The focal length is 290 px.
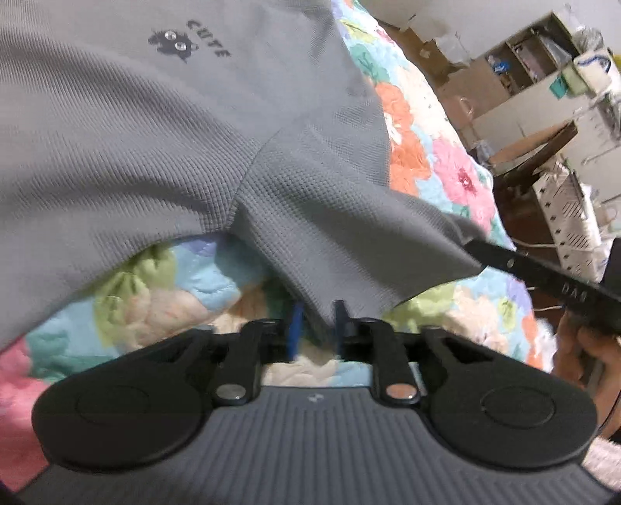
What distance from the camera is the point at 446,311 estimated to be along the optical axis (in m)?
0.244

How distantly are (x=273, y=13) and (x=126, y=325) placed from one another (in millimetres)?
306

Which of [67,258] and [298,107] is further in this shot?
[298,107]

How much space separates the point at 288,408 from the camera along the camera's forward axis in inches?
2.30

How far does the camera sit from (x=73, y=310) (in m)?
0.096

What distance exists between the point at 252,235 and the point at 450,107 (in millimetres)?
2830

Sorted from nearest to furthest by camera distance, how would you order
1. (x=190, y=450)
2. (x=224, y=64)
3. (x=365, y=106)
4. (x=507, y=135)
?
(x=190, y=450), (x=224, y=64), (x=365, y=106), (x=507, y=135)

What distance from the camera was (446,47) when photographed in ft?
6.871

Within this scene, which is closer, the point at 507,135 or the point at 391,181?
the point at 391,181

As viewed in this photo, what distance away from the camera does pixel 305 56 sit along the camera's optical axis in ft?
0.751

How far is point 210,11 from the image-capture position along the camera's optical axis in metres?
0.181

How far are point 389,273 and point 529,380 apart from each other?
12.5 centimetres

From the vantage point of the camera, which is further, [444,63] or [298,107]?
[444,63]

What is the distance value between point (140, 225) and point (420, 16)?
10.324 feet

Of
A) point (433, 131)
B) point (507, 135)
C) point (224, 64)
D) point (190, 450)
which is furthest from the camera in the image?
point (507, 135)

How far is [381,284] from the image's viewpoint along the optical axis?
0.181 metres

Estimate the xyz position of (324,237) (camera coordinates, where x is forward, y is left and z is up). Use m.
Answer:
(0.157, -0.005, 0.007)

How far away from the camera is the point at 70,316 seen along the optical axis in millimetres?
94

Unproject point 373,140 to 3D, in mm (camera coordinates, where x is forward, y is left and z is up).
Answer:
(231, -50, 92)

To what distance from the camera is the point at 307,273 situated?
145 mm

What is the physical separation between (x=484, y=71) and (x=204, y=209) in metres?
2.995

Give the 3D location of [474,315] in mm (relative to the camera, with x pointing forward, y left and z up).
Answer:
(275, -173, -71)
